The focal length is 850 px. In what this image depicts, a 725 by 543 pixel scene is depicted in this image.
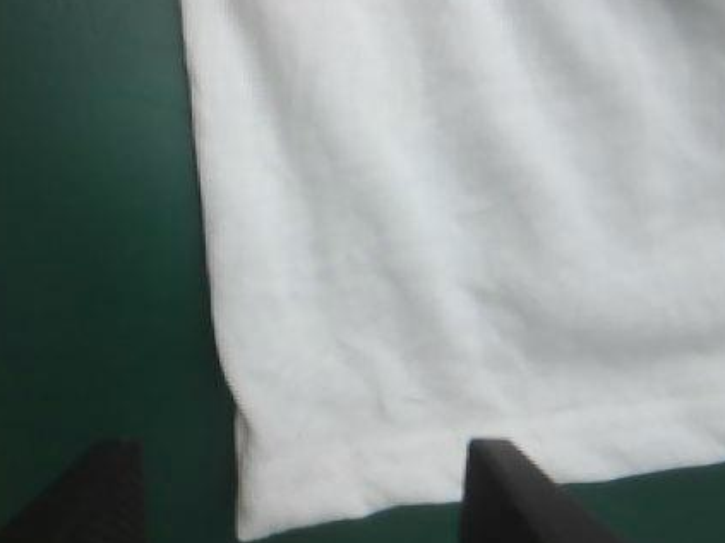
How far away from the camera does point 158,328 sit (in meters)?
0.22

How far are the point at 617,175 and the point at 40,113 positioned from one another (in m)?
0.15

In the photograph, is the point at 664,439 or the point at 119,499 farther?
the point at 664,439

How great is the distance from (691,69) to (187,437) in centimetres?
16.8

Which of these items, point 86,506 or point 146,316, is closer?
point 86,506

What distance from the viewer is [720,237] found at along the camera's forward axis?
246 millimetres

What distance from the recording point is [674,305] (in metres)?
0.24

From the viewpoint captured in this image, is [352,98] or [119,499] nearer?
[119,499]

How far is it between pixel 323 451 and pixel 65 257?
0.08 meters

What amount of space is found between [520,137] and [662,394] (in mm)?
85

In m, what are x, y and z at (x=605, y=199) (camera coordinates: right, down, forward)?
(0.066, -0.020, 0.237)

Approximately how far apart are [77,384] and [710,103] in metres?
0.18

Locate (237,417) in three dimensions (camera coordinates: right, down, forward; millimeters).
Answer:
(-33, 39, 224)

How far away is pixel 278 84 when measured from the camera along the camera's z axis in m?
0.21

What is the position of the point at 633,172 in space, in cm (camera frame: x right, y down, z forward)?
(7.3, -2.7, 23.7)

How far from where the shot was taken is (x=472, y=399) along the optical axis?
23.7cm

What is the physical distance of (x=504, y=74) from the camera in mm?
226

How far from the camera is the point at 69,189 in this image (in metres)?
0.21

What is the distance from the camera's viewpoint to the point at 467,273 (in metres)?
0.23

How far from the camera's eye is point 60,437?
0.21m

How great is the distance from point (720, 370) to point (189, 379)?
0.493ft
